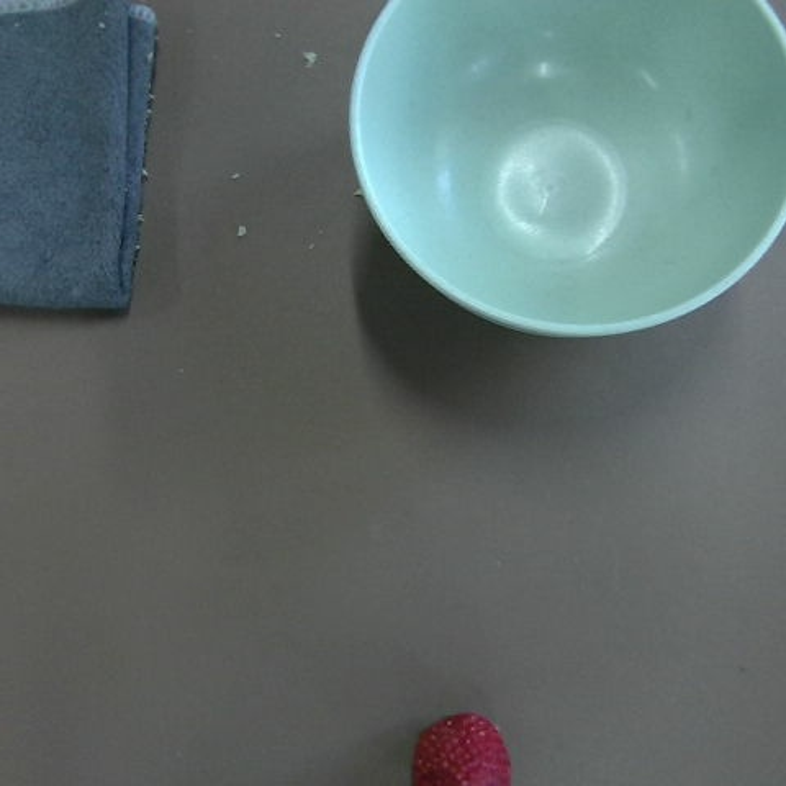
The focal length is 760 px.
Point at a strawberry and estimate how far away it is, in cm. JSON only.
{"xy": [460, 752], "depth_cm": 22.8}
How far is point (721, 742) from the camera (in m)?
0.25
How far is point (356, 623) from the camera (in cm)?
26.0
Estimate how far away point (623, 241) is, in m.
0.27
